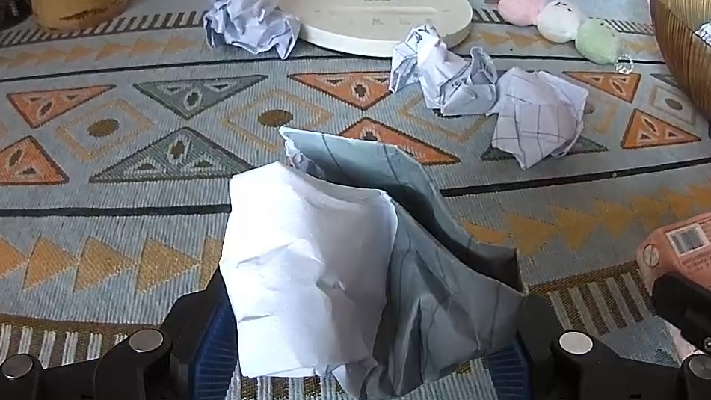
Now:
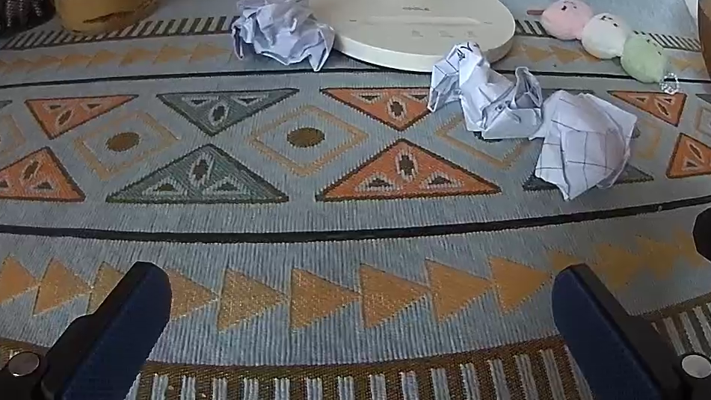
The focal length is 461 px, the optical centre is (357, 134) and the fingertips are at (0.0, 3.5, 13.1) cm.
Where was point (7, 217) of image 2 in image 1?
out of view
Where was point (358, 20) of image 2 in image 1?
[322, 10]
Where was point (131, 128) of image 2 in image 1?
[110, 116]
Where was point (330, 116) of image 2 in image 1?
[298, 98]
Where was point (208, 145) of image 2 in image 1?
[184, 128]
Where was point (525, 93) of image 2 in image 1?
[480, 71]
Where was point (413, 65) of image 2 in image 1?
[374, 51]
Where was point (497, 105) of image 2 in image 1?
[454, 82]
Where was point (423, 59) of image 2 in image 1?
[384, 45]
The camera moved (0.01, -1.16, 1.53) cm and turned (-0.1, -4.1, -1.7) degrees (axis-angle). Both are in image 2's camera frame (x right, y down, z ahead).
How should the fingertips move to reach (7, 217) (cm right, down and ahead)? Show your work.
Same point in image 1: out of view, so can't triangulate
Estimated depth ≈ 17.2 cm
Right of the camera ≈ -16.9 cm
Down from the camera ≈ 4.0 cm
From the fingertips = (right, down, depth) - fingertips = (-16.9, 4.0, 17.2) - (0.0, 3.5, 13.1) = (-16.9, 0.5, 4.1) cm
Between the fingers? no
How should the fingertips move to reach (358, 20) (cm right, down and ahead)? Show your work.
Same point in image 1: (322, 10)
Lens distortion: too large to triangulate
Estimated depth ≈ 30.6 cm
Right of the camera = (x - centre x) · depth / focal length = (358 - 357) · 30.6 / 461 = 0.1 cm
Down from the camera = (y - centre y) · depth / focal length = (20 - 134) · 30.6 / 461 = -7.6 cm
From the fingertips = (right, down, depth) - fingertips = (0.1, -7.6, 30.6) - (0.0, 3.5, 13.1) = (0.1, -11.1, 17.5) cm
Between the fingers? no
